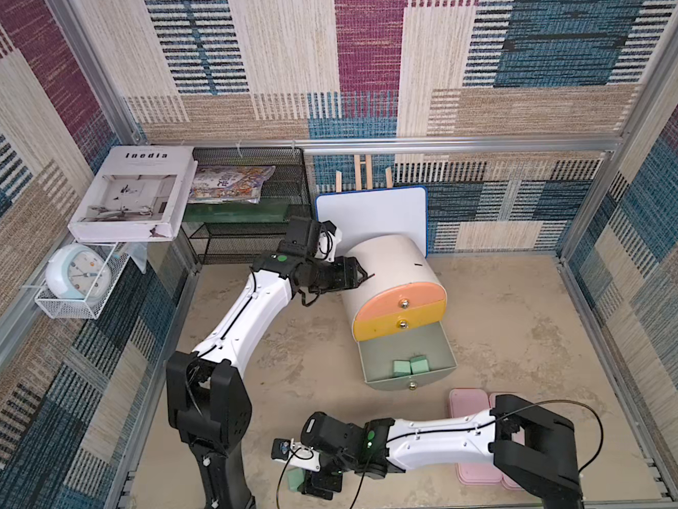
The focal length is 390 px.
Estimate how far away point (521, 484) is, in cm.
48.0
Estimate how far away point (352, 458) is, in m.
0.632
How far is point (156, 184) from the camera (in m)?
0.783
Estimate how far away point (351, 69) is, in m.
0.831
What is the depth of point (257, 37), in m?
0.782
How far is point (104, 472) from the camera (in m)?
0.842
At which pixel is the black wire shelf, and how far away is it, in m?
(243, 202), 0.829 m
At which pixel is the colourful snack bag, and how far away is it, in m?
(234, 183), 0.855 m
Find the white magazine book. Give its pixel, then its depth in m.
(138, 193), 0.764 m
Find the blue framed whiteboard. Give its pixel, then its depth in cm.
(402, 212), 106.9 cm
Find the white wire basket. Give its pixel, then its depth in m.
(81, 277), 0.666 m
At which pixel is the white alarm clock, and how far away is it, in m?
(74, 271), 0.658 m
